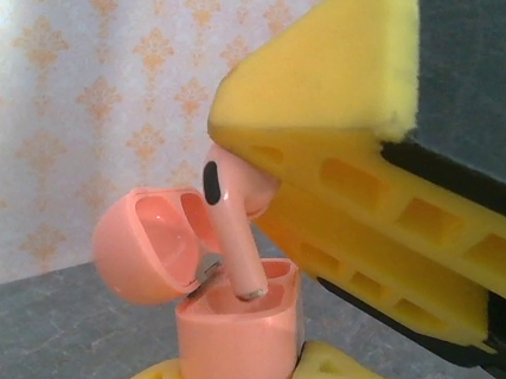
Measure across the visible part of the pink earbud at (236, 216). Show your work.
Actual size: about 2.1 cm
Edges: (229, 280), (243, 160)
Apparent size = sqrt((243 - 229)^2 + (280 - 160)^2) = 121 px
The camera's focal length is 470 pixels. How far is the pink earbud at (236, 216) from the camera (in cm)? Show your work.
Distance = focal length * actual size / apparent size = 470 * 2.1 / 121 = 8.2 cm
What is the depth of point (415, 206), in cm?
7.0
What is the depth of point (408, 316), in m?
0.102
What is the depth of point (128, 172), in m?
0.649
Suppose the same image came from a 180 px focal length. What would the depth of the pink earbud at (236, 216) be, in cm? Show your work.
Distance = focal length * actual size / apparent size = 180 * 2.1 / 121 = 3.1 cm
